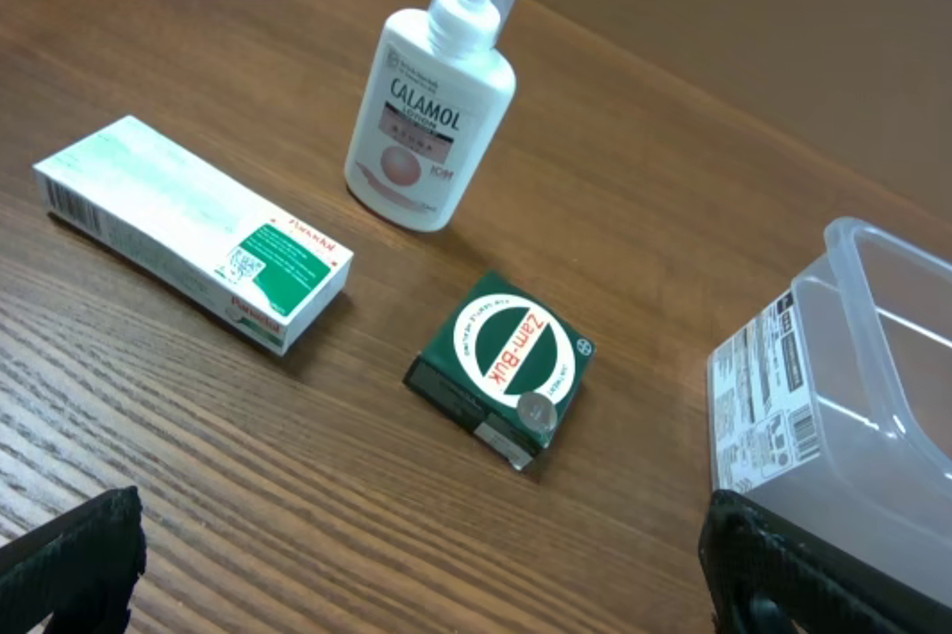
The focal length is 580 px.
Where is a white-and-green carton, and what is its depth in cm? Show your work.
Position in the image: (129, 186)
Edges: (157, 276), (222, 174)
Apparent size = sqrt((222 - 157)^2 + (276 - 174)^2) = 121 px
True size: about 5.2 cm
Distance from the camera = focal length * true size / apparent size = 580 * 5.2 / 121 = 24.9 cm
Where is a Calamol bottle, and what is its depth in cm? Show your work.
Position in the image: (443, 79)
Edges: (369, 83), (501, 121)
Apparent size = sqrt((501 - 369)^2 + (121 - 83)^2) = 137 px
True size: about 6.2 cm
Distance from the camera = focal length * true size / apparent size = 580 * 6.2 / 137 = 26.2 cm
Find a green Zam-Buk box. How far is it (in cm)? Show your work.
Position in the image: (499, 367)
Edges: (445, 323), (565, 413)
Apparent size = sqrt((565 - 445)^2 + (413 - 323)^2) = 150 px
True size: about 6.1 cm
Distance from the camera = focal length * true size / apparent size = 580 * 6.1 / 150 = 23.6 cm
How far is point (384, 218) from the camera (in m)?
0.31
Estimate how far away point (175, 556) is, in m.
0.18
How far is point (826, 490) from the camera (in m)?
0.21
